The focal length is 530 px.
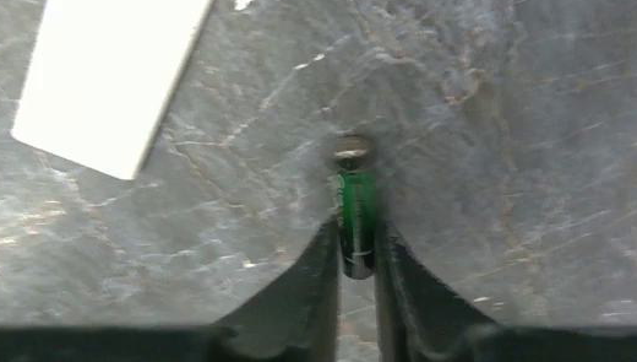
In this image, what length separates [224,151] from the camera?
13.6cm

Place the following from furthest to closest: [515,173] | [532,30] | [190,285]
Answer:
1. [190,285]
2. [515,173]
3. [532,30]

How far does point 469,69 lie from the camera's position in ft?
0.398

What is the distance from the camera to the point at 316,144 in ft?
0.441

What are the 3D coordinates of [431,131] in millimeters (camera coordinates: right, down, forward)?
(29, -12, 132)

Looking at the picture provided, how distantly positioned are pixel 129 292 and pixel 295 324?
4.15 inches

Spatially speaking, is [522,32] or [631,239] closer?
[522,32]

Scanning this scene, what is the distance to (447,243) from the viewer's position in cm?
15.6

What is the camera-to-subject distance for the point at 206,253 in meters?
0.158

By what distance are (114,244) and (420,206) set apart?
3.44 inches

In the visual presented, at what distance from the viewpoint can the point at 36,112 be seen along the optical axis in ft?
0.419

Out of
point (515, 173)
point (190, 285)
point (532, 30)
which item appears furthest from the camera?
point (190, 285)

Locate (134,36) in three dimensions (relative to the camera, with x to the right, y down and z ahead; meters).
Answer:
(-0.039, -0.031, 0.115)

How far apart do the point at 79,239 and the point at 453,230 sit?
10.6 centimetres

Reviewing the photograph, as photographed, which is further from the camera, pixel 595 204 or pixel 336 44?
pixel 595 204

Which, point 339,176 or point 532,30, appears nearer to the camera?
point 532,30

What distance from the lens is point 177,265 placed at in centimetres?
16.1

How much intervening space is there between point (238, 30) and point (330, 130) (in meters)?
0.033

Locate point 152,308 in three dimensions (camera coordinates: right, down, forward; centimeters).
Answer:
(-5.2, 4.0, 17.2)

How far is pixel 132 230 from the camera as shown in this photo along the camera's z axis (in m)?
0.152

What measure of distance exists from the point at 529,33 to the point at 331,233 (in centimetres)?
6.6

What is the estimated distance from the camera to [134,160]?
0.134 m

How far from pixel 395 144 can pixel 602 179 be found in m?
0.060
